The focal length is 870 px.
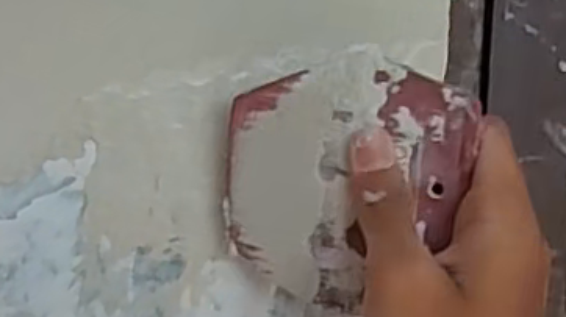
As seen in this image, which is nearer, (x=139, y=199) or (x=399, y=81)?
(x=399, y=81)

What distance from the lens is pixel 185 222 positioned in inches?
14.32

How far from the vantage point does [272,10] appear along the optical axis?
0.370 metres

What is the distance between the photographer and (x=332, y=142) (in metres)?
0.332

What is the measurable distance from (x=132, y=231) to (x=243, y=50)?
0.089 meters

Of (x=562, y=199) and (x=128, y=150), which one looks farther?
(x=562, y=199)

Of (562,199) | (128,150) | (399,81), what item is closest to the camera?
(399,81)

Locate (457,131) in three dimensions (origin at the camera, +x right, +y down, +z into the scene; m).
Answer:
(0.063, -0.010, 0.317)

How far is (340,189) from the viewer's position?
0.334 meters

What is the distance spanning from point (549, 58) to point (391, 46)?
102 millimetres

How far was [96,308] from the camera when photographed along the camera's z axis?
35.5 centimetres

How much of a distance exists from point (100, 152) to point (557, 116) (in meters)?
0.231

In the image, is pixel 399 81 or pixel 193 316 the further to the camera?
pixel 193 316

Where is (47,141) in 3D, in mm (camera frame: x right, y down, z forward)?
(-95, -7, 346)

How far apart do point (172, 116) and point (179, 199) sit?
3.5cm

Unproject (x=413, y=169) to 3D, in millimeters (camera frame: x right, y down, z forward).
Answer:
(48, 4, 324)

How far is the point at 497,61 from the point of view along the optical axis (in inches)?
17.06

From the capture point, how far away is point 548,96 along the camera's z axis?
0.440m

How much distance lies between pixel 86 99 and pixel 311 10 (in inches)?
4.05

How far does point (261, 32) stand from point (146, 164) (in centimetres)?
7.5

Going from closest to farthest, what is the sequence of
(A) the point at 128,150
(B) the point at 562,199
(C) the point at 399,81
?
(C) the point at 399,81 → (A) the point at 128,150 → (B) the point at 562,199

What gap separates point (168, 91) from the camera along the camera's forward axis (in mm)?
359

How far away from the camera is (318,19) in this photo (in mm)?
374
